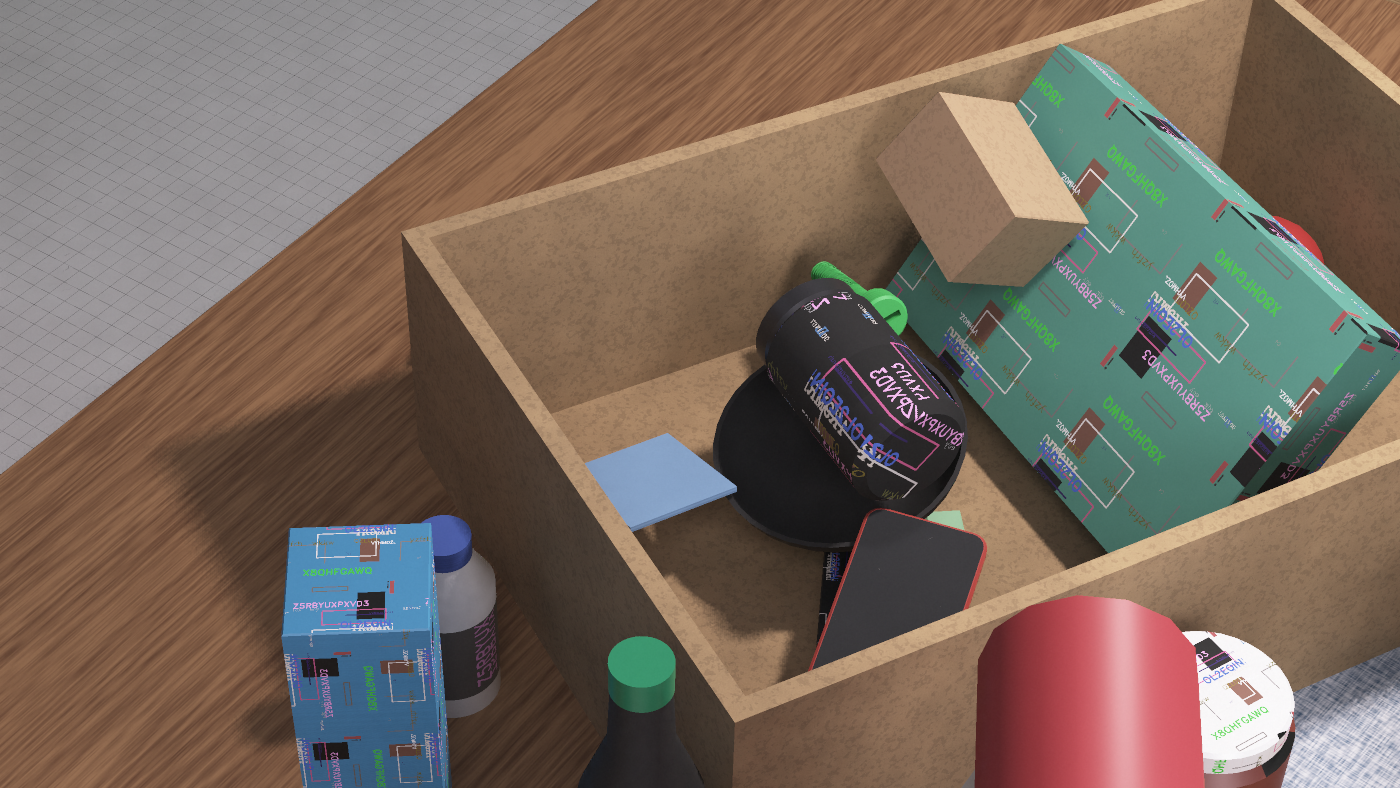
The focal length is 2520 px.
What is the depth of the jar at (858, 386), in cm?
144.0
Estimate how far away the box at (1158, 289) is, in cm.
148.1
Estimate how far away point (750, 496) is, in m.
1.456
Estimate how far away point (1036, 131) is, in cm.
153.5
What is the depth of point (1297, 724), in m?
1.390
